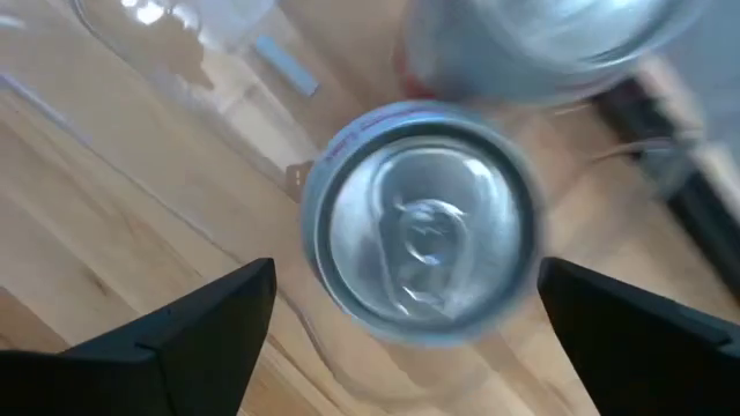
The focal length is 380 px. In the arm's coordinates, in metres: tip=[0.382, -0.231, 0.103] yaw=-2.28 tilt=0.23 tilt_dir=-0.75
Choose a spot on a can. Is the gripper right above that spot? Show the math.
Can: at (426, 225)
Where the gripper would land: (413, 272)
Error right in the picture ≈ 0.001 m
Error up in the picture ≈ 0.018 m
Picture right, in the arm's axes = (cos(yaw), sin(yaw)) = (cos(-2.28), sin(-2.28)) = (-0.651, -0.759)
Picture up, in the arm's axes = (-sin(yaw), cos(yaw)) = (0.759, -0.651)
Move = error right * picture right + error up * picture up = 0.001 * (-0.651, -0.759) + 0.018 * (0.759, -0.651) = (0.013, -0.012) m
Goal = tip + move = (0.382, -0.231) + (0.013, -0.012) = (0.395, -0.243) m
Length of the move = sqrt(0.013^2 + (-0.012)^2) = 0.018 m
Lined up (within 0.02 m)? 0.018 < 0.02, so yes
